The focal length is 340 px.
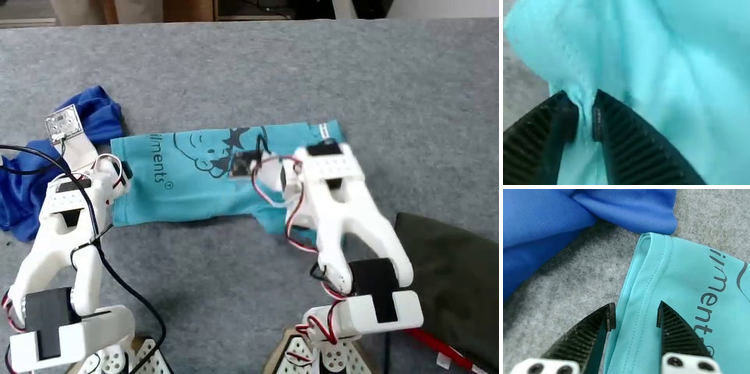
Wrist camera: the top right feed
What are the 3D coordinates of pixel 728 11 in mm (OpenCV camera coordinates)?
(34, -27, 116)

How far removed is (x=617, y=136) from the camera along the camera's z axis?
108mm

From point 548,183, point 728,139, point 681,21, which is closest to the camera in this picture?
point 548,183

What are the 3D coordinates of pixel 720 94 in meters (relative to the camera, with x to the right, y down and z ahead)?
(0.036, 0.000, 0.134)

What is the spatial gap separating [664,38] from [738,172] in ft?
0.23

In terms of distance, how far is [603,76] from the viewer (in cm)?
12.9

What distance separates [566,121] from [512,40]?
0.04m

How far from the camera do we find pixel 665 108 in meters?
0.14

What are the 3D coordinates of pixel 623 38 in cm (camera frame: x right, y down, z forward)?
(-0.1, -2.0, 12.2)

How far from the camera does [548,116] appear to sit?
115mm

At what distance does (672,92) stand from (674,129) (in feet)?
0.06

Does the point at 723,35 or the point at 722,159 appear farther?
the point at 722,159

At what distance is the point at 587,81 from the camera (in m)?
0.13

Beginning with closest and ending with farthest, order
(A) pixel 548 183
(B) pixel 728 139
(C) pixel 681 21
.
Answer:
(A) pixel 548 183
(C) pixel 681 21
(B) pixel 728 139

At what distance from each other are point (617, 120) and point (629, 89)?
0.02 metres

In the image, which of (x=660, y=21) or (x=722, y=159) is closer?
(x=660, y=21)

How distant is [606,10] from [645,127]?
42 millimetres

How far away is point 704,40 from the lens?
0.406ft

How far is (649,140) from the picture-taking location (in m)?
0.10

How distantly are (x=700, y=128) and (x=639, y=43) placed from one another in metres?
0.04

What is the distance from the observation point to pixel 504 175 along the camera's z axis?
9.0 cm

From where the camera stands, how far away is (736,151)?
148mm
